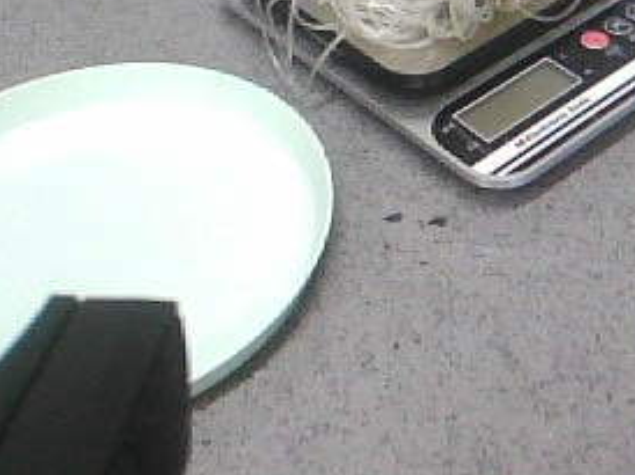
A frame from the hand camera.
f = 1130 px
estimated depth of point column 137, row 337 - 10.5 centimeters
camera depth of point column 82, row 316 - 10.8 centimeters
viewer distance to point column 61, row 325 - 10.7 centimeters
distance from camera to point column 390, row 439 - 37.2 centimeters
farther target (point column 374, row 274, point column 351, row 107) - point column 351, row 107
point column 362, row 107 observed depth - 48.6 centimeters
